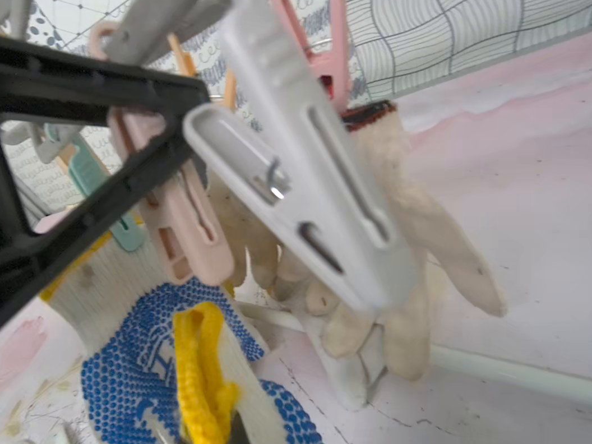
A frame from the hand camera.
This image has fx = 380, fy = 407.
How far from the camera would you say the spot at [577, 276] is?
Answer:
Roughly 31.6 cm.
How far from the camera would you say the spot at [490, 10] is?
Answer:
Roughly 50.4 cm.
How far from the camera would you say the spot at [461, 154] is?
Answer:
Roughly 43.3 cm.
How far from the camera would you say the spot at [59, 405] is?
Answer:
Roughly 40.4 cm.
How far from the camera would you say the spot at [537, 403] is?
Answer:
Roughly 27.2 cm.
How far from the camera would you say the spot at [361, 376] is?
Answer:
Roughly 29.7 cm.
